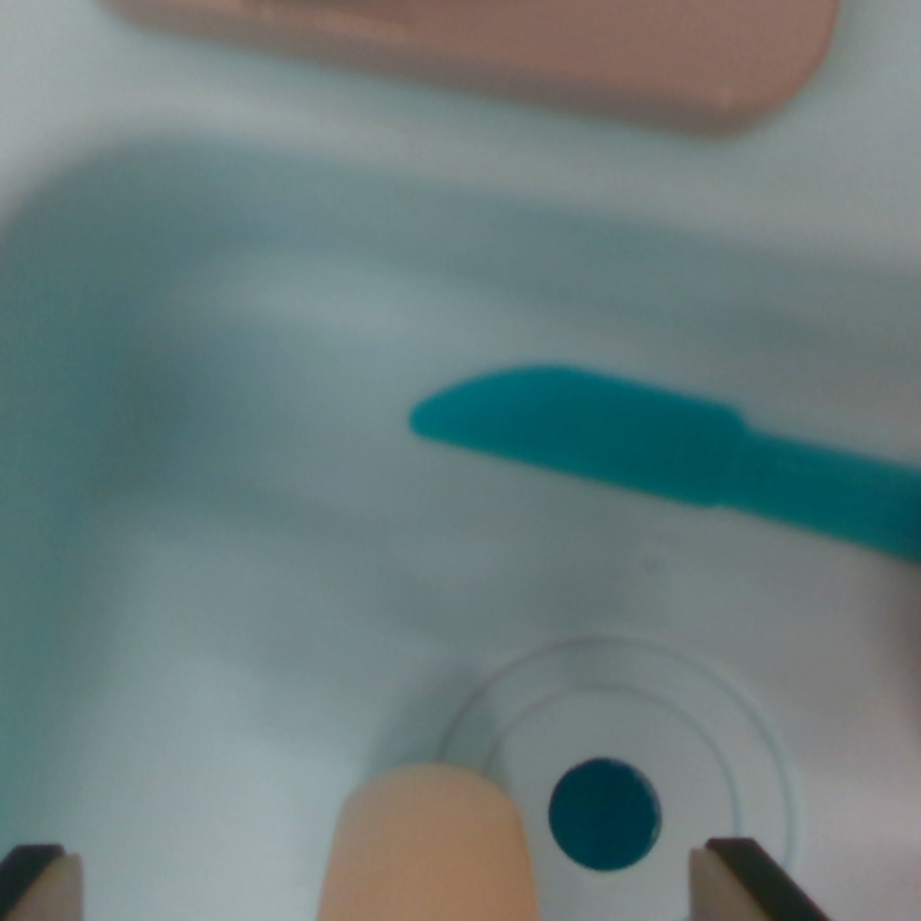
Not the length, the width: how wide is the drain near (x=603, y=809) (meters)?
Around 0.018 m.
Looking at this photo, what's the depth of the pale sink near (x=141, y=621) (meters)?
Around 0.206 m.
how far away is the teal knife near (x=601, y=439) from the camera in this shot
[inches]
Around 8.0 in.
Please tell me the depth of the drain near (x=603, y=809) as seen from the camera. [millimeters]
Around 204 mm.
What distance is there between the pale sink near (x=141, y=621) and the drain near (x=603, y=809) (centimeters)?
Around 8.3 cm.
